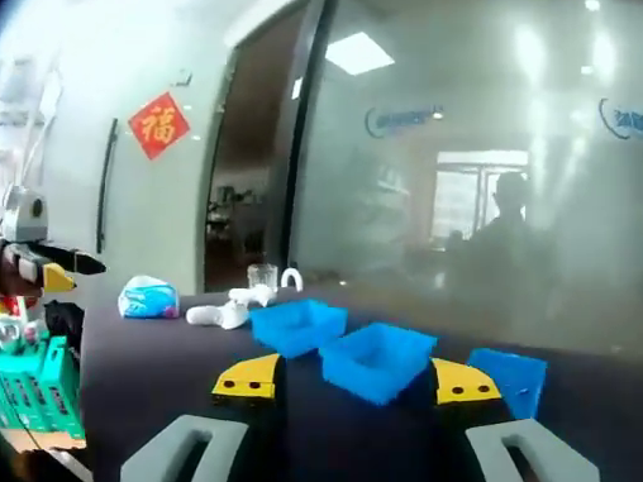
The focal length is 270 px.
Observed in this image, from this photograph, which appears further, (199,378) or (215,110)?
(215,110)

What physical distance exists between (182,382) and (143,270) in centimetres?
149.9

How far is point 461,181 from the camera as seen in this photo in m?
0.546

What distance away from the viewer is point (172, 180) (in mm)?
1503

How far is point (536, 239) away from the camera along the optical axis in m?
0.425

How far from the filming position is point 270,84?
1242 mm

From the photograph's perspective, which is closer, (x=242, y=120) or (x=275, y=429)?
(x=275, y=429)

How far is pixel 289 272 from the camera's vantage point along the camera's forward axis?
0.920 m

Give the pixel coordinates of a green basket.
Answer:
[19,385]

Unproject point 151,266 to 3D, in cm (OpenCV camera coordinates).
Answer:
(-111.1, 16.5, 147.9)

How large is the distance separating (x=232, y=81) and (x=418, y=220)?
1688 mm

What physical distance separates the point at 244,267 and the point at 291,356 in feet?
3.619

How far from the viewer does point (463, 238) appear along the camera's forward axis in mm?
549

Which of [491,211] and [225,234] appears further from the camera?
[225,234]

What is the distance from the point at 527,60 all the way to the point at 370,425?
0.777m

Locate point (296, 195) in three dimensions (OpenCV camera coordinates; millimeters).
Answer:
(-93, -167, 980)

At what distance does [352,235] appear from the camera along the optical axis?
2.606 feet

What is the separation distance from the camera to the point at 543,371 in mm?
236
